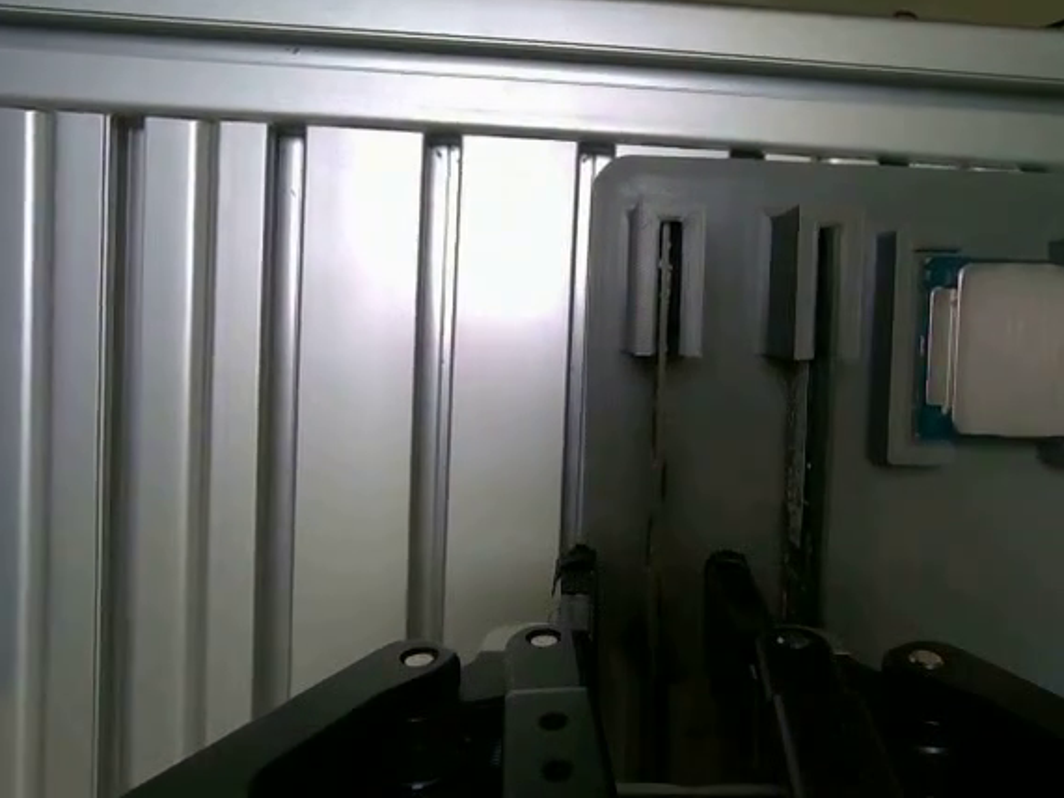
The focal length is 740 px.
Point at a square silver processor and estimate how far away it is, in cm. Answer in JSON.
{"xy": [1023, 360], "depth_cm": 17.5}
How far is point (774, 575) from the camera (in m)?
0.19
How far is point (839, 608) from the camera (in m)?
0.19
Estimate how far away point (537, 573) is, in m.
0.19
